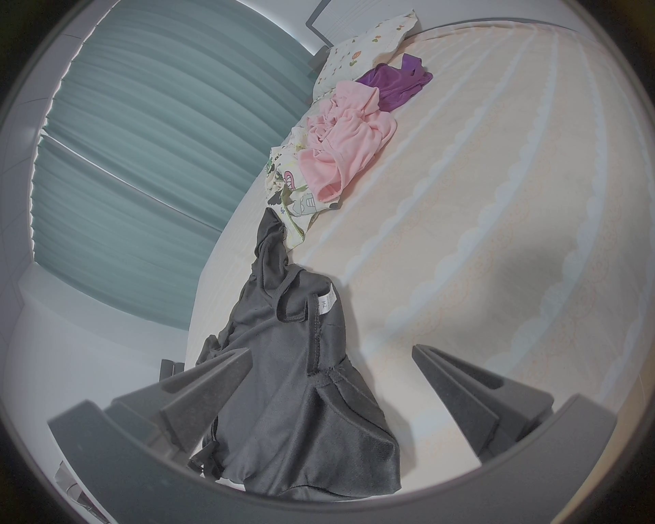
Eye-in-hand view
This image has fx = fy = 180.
Q1. does the camera sit more than 40 in from the spot at pixel <188, 250>
Reply YES or NO.
A1. YES

Q2. please estimate depth for the spot at pixel <266, 349>
A rough figure will do.
A2. Estimated at 9 in.

Q3. Find the depth of the spot at pixel <177, 210>. A rough figure will do.
A3. I'd say 48 in.

Q4. What's the z-distance of the spot at pixel <284, 293> from the camera? A rough figure will do.
A4. It's 8 in away.

Q5. How far do you reckon the spot at pixel <450, 282> is from the spot at pixel <284, 293>? A rough figure will do.
A5. My estimate is 7 in.

Q6. How far is the spot at pixel <450, 282> from me, looking through this camera? A rough figure will do.
A6. It's roughly 5 in from the lens.

